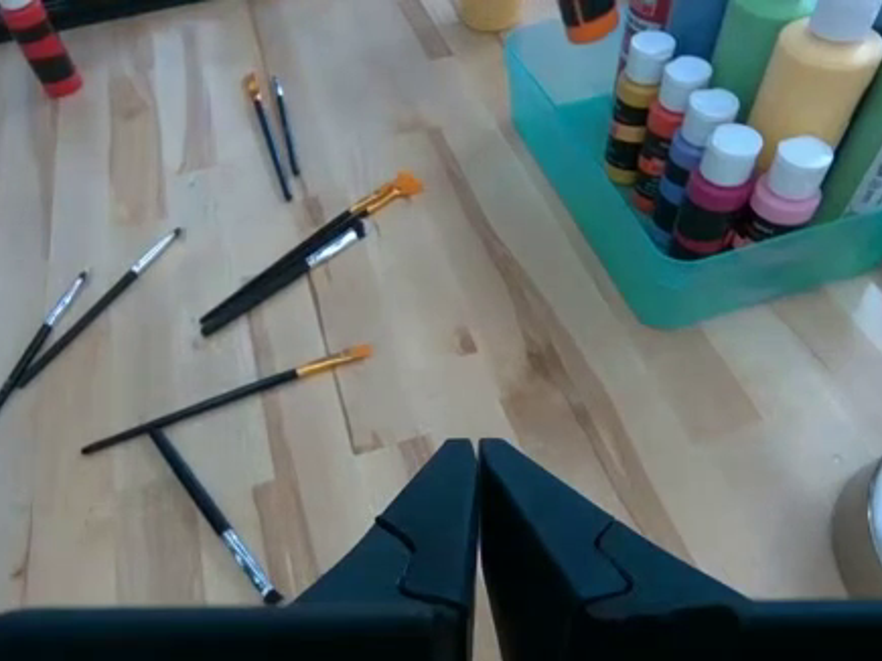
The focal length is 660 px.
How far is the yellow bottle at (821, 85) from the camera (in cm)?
32.7
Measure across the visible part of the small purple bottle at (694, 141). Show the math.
True size: about 8.9 cm
Opposite edges: (654, 222), (720, 90)
Apparent size = sqrt((720 - 654)^2 + (222 - 90)^2) = 148 px
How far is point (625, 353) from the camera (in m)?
0.39
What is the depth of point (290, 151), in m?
0.51
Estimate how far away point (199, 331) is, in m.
0.42
